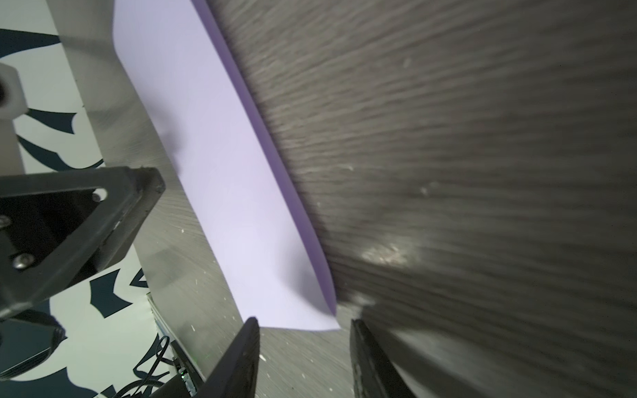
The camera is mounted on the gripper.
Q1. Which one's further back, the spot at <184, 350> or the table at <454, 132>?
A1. The spot at <184, 350>

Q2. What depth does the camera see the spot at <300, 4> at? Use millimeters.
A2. About 73 millimeters

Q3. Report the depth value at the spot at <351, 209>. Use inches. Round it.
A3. About 3 inches

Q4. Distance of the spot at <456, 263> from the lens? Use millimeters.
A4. About 66 millimeters

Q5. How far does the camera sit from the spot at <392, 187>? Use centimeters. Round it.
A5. About 7 centimeters

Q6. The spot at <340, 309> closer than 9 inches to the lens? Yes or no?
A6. Yes

